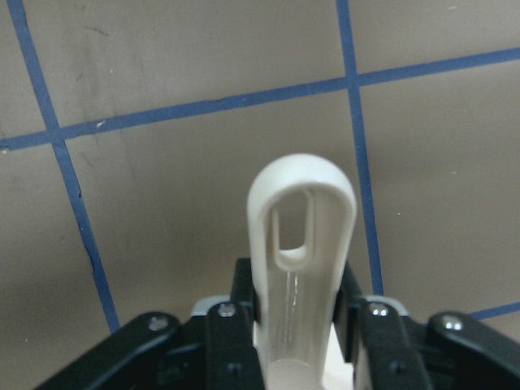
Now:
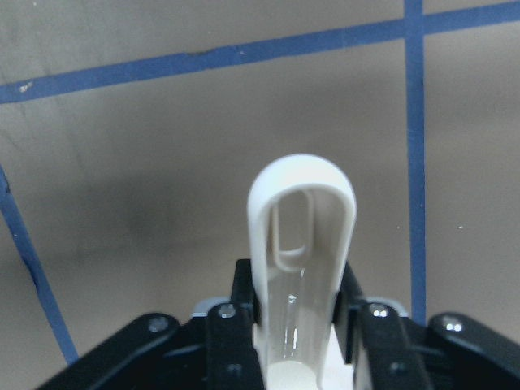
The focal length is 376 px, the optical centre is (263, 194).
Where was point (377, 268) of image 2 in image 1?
hidden
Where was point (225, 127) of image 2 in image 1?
[233, 148]
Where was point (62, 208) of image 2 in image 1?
[118, 208]
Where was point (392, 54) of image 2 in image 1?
[340, 98]
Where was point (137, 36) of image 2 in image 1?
[176, 91]
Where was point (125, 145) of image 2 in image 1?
[165, 161]
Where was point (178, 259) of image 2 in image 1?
[200, 244]
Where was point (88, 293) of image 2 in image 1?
[132, 273]
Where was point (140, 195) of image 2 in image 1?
[174, 197]
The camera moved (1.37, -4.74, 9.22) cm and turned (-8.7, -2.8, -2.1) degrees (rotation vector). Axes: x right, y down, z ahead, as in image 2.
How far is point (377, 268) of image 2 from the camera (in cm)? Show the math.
Match in image 1: hidden, so can't triangulate
Estimated depth ≈ 23.7 cm
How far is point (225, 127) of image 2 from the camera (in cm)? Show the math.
Match in image 1: (233, 148)
Lens distortion: small
Without the rotation = (233, 148) rotated by (8.7, 2.8, 2.1) degrees = (254, 88)
Parallax in y = 88 - 127 = -39 px
Pixels from centre = 88 - 194 = -106 px
Depth = (focal length * move down - pixels from centre * move ahead) / parallax = (376 * (-4.74) - (-106) * 9.22) / (-39) = (-1782.24 - (-977.32)) / (-39) = -804.92 / (-39) = 20.6 cm
